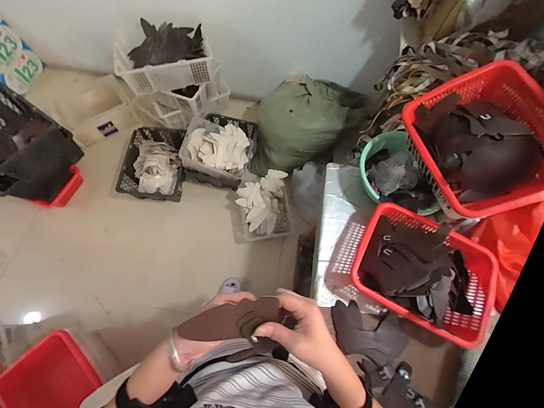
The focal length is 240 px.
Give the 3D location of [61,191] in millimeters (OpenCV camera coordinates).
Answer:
(-1318, -78, 1527)

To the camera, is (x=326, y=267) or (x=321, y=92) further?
(x=321, y=92)

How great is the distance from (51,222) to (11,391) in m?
0.944

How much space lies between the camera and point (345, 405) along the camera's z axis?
350mm

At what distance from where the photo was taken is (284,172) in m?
1.496

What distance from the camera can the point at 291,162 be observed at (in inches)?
60.30

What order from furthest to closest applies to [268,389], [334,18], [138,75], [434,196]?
[334,18] → [138,75] → [434,196] → [268,389]

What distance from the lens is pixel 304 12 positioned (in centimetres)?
152.9

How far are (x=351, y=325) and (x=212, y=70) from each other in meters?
1.464

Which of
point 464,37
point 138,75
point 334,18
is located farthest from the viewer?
point 334,18

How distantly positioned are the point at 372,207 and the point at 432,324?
1.252ft

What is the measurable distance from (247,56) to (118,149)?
45.11 inches

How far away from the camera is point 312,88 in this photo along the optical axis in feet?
5.010

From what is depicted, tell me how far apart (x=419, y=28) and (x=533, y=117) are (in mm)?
816

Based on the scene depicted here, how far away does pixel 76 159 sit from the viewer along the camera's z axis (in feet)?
5.248

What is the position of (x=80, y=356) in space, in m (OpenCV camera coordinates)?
(-0.853, 0.679, 1.088)

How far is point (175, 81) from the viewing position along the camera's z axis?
1.325 m

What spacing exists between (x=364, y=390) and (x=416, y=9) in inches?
56.63

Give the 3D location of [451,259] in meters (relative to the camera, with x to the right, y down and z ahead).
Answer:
(0.572, 0.178, 0.776)

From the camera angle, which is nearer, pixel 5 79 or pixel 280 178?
pixel 280 178

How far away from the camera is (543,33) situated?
3.102ft

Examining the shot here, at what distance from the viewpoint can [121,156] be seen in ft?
5.607

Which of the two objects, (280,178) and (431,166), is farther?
(280,178)
